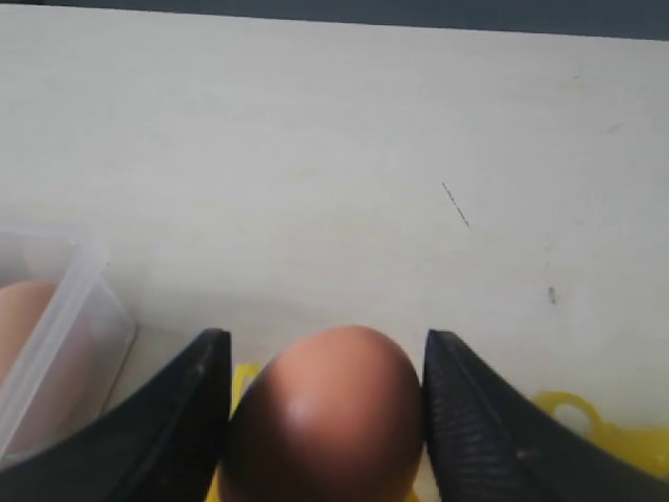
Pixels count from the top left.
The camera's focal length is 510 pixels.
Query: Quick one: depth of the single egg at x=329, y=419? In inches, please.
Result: 3.8 inches
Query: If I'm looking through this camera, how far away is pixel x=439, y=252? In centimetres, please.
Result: 22.1 centimetres
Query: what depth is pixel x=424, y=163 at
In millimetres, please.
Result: 250 millimetres
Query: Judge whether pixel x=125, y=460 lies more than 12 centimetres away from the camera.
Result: no
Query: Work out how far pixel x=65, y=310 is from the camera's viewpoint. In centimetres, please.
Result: 14.7 centimetres
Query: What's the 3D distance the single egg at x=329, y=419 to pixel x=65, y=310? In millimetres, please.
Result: 92 millimetres
